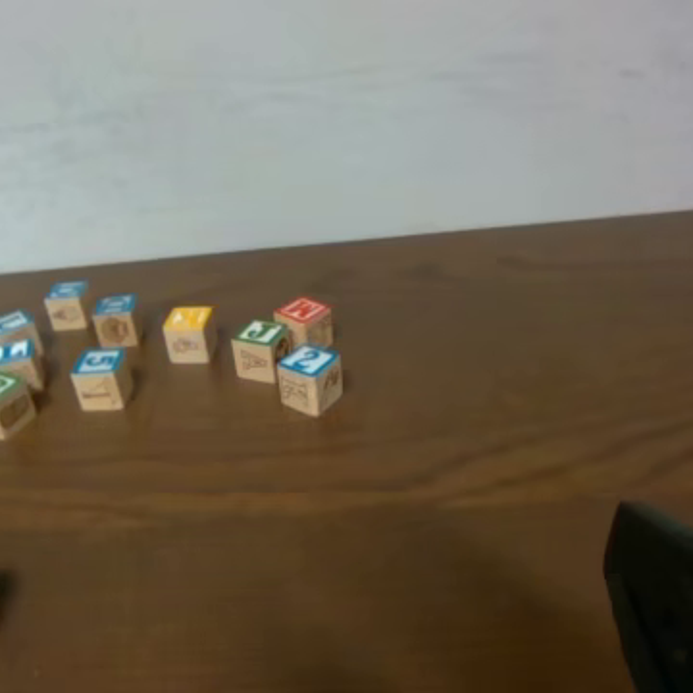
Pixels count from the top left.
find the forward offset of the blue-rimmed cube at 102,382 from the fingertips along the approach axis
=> I'd say 284 mm.
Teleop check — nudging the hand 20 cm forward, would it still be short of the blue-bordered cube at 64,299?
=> Yes.
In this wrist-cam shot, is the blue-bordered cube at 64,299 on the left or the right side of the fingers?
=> Left, I think.
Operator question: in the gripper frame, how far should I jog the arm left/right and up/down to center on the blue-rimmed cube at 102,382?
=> The in-plane displacement from the gripper axis to the blue-rimmed cube at 102,382 amounts to 113 mm to the left and 119 mm down.
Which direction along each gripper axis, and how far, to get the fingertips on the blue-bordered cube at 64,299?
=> Move the gripper 173 mm to the left, 106 mm down and 400 mm forward.
